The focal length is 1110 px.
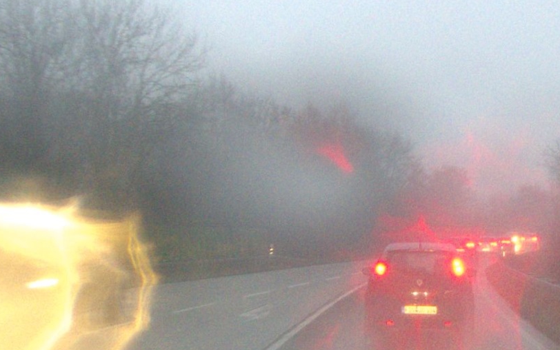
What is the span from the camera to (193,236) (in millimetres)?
42546

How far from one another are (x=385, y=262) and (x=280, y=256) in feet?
123

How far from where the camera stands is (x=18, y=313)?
60.9 feet

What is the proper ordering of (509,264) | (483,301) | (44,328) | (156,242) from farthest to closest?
(509,264)
(156,242)
(44,328)
(483,301)

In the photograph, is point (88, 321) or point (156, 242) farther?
point (156, 242)

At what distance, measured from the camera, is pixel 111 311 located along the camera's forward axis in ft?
62.1

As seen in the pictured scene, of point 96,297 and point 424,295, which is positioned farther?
point 96,297

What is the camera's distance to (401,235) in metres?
15.5

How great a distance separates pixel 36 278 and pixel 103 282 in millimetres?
1069

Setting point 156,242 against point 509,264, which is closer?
point 156,242

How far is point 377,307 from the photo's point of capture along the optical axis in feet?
50.3

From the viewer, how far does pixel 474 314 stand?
15142mm

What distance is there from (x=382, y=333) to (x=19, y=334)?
639cm

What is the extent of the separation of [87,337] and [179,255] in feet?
73.0

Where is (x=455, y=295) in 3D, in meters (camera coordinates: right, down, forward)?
(2.42, 1.59, 15.23)

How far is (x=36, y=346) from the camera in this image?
18477 mm

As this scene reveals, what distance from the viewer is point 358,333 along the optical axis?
15.4 metres

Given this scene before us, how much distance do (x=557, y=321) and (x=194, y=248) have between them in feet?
80.9

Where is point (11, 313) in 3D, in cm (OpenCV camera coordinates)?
(-429, 215, 1855)

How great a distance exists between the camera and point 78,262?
61.9 feet

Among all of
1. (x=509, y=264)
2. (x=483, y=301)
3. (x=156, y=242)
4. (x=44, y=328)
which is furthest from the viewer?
(x=509, y=264)

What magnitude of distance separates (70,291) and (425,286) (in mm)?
6478

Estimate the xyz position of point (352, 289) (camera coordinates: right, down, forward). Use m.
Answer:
(1.00, 1.51, 15.44)
